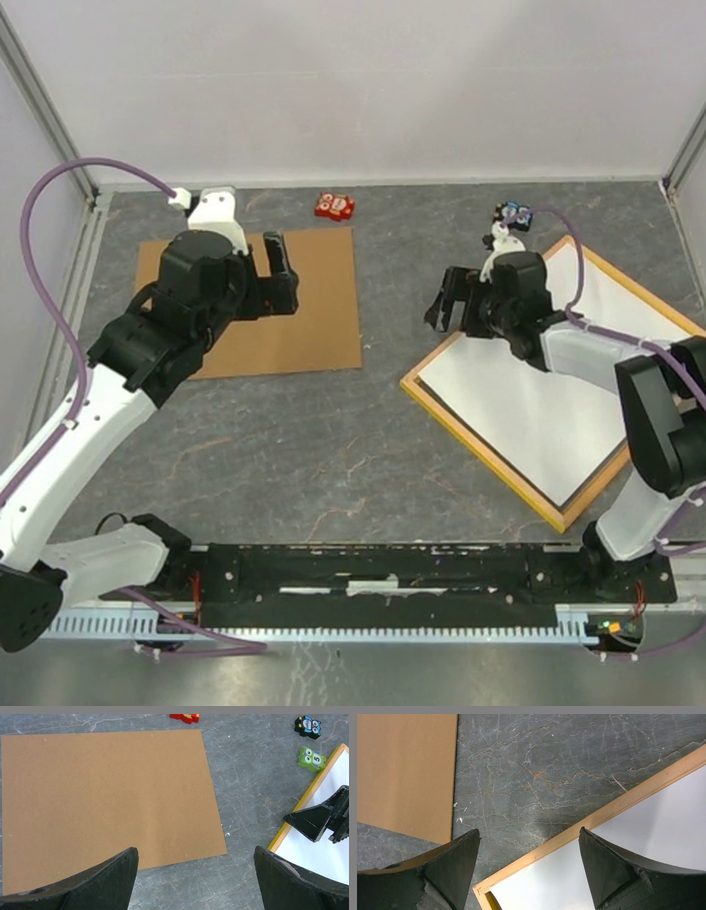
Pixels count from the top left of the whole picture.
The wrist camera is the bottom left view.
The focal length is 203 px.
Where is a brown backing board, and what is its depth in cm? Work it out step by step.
Location: (104, 793)
Endpoints: (1, 815), (210, 777)
Size in pixels = sqrt((210 - 1)^2 + (815 - 777)^2) = 212 px
Real size: about 40.7 cm
Distance from the camera = focal length * real size / size in pixels = 203 * 40.7 / 212 = 39.0 cm
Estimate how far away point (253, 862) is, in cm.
44.0
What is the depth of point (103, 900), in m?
0.095
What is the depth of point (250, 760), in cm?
49.9
